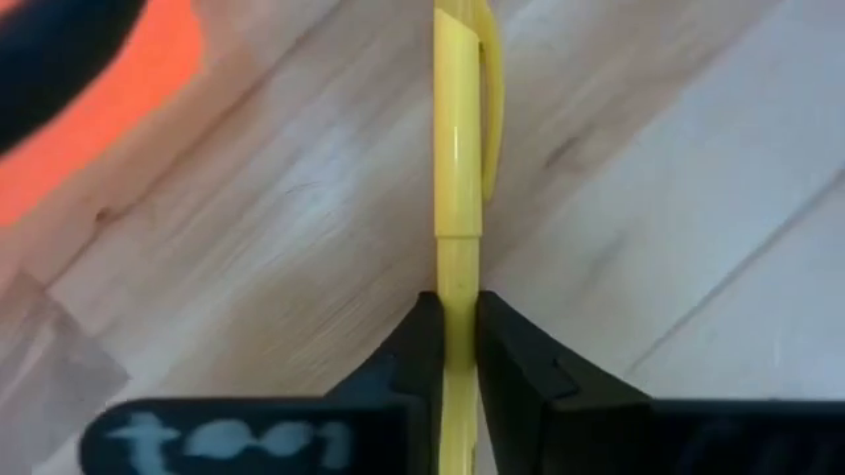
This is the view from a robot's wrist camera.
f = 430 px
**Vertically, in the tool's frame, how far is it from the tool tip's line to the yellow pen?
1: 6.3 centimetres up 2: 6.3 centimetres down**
1

